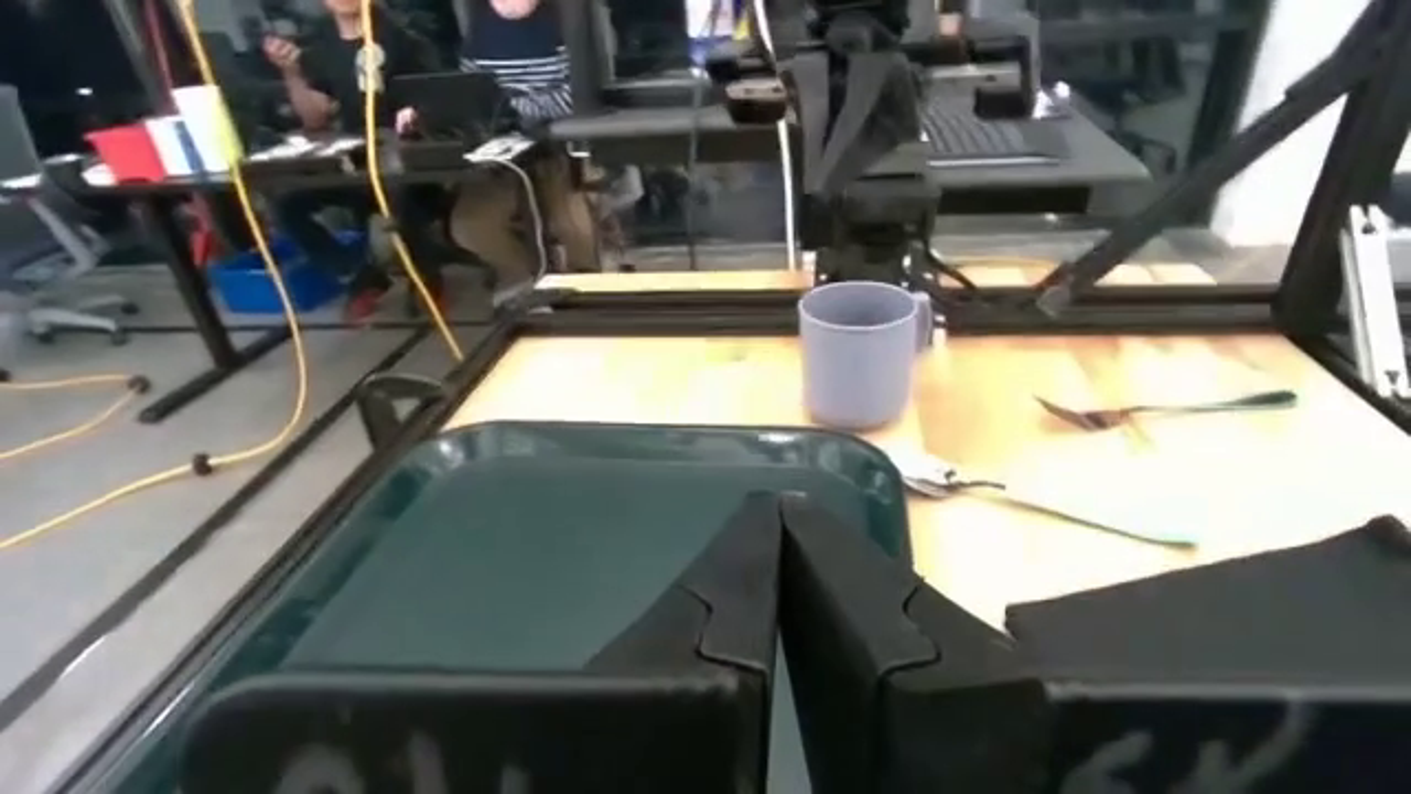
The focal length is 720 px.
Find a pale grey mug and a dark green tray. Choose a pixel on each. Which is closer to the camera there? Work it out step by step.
Pale grey mug: at (845, 389), depth ≈ 52.0 cm
Dark green tray: at (532, 528), depth ≈ 46.3 cm
Comparison: 46.3 < 52.0
Closer: dark green tray
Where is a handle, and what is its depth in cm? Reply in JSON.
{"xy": [384, 389], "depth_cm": 60.2}
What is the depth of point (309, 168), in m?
1.877
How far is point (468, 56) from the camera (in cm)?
222.7
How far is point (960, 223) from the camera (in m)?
0.924
